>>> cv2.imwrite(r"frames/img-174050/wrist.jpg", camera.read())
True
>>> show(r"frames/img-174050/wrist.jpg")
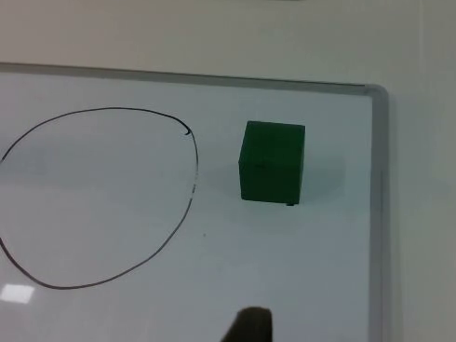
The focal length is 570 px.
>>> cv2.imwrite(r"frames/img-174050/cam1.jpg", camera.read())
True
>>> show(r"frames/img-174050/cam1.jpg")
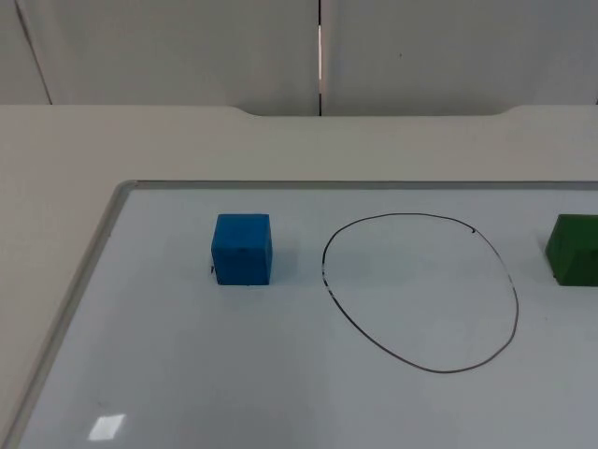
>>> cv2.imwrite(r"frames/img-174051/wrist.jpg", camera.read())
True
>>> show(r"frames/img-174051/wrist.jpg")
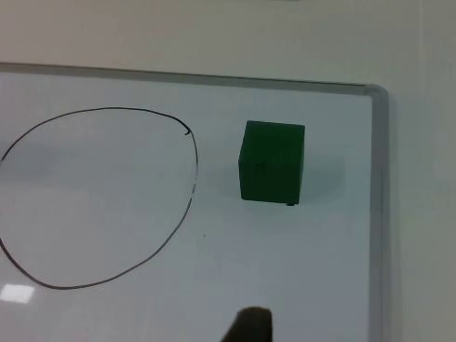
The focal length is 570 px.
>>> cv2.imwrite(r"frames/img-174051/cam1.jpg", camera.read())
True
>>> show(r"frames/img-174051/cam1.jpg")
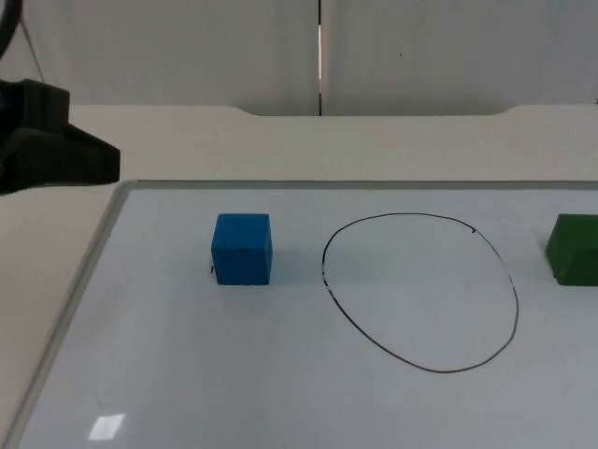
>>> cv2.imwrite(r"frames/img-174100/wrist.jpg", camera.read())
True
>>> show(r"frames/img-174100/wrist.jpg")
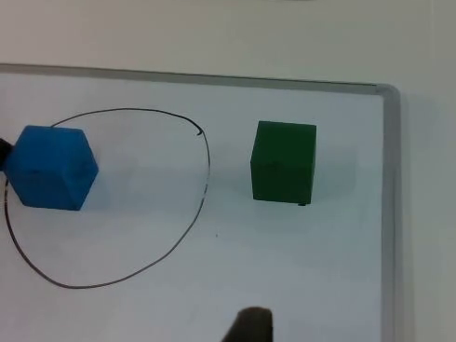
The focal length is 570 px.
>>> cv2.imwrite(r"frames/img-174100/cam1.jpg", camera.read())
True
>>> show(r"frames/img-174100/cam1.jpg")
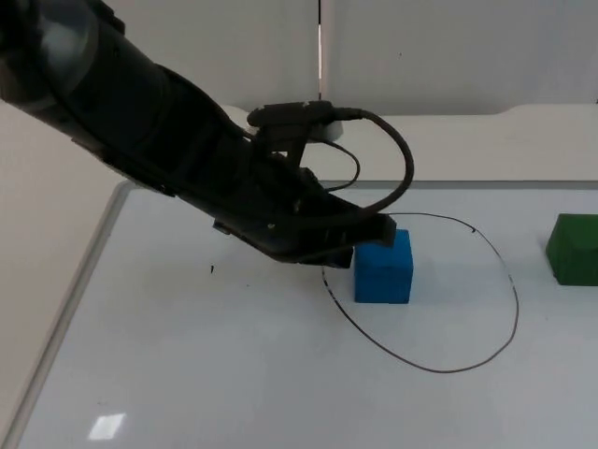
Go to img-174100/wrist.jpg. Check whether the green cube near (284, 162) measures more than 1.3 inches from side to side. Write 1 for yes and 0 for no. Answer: 1
